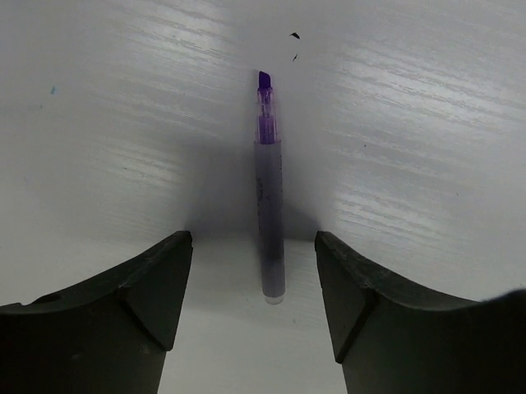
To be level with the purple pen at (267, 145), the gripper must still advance 16 millimeters.
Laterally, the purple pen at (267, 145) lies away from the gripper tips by 7 millimeters right.
